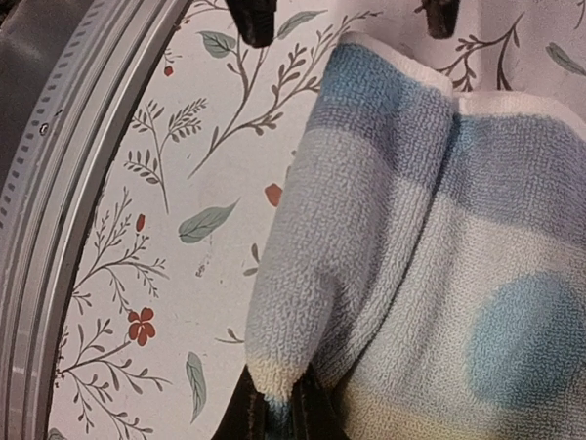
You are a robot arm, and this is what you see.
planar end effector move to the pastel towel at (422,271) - Right: 42 millimeters, then up: 31 millimeters
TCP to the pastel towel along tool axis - 10 millimeters
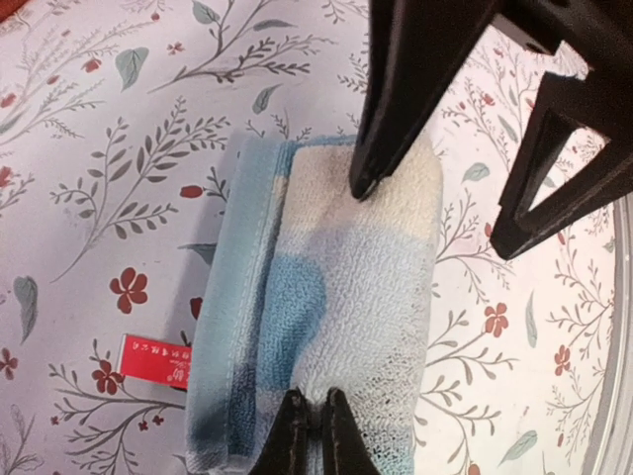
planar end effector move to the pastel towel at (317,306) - Right: 1 millimeter, then up: 29 millimeters
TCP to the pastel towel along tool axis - 12 millimeters
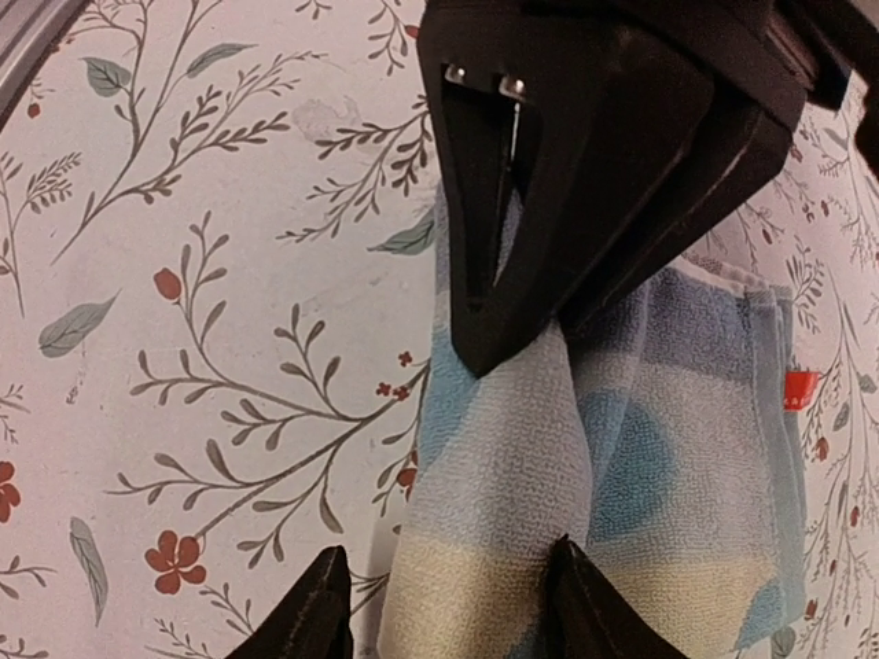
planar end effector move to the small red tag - Right: 144 millimeters, then up: 3 millimeters
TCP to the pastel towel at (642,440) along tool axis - 36 millimeters
